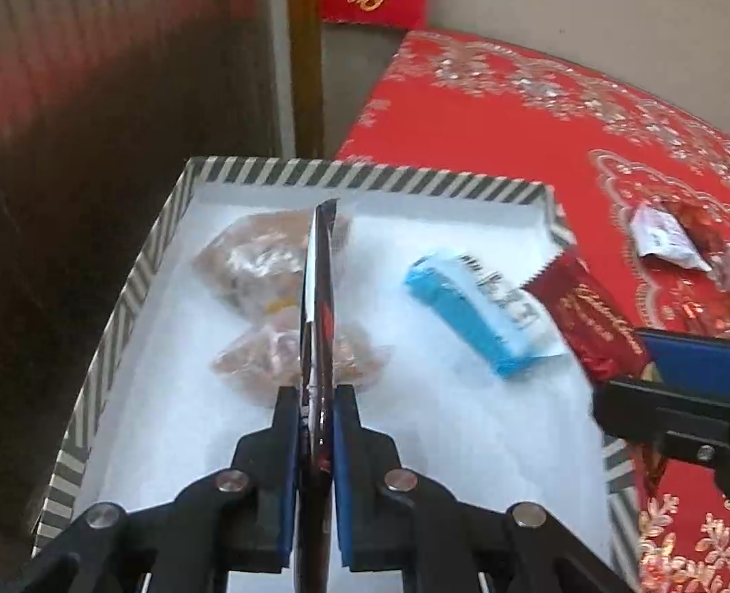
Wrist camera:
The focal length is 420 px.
[request] Along the viewing direction, how far away is the spot at (x=456, y=31)?
[reply] approximately 0.563 metres
[request] Along the viewing direction, how far away is the spot at (x=114, y=472)?
[reply] approximately 0.143 metres
[request] Along the viewing direction, how far away is the spot at (x=521, y=101)?
[reply] approximately 0.404 metres
[request] Along the viewing direction, how far away is the spot at (x=513, y=50)?
[reply] approximately 0.531 metres
[request] Along the viewing direction, how far away is the spot at (x=440, y=265)?
[reply] approximately 0.205 metres
[request] Along the viewing direction, how far away is the spot at (x=108, y=515)?
[reply] approximately 0.060 metres
[request] What's the spatial distance between the spot at (x=5, y=236) and the spot at (x=440, y=265)?
[reply] approximately 0.301 metres
